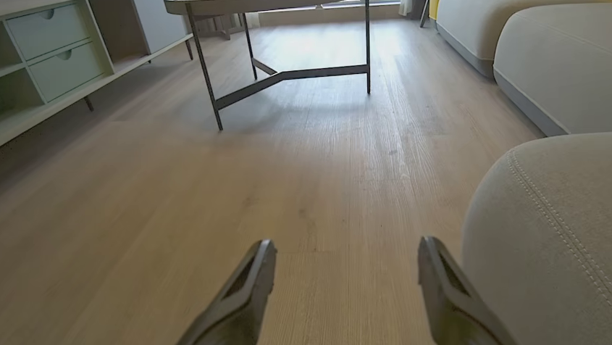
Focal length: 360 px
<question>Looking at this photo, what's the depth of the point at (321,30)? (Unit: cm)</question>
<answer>Roughly 291.9 cm from the viewpoint.</answer>
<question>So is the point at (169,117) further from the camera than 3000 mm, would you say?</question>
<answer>No.</answer>
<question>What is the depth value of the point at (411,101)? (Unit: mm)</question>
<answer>The point at (411,101) sits about 1486 mm away.</answer>
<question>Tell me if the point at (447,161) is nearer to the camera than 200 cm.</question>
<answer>Yes.</answer>
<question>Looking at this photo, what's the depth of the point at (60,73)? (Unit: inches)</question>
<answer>58.4 in.</answer>
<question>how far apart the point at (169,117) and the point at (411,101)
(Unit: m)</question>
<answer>About 1.072 m apart.</answer>
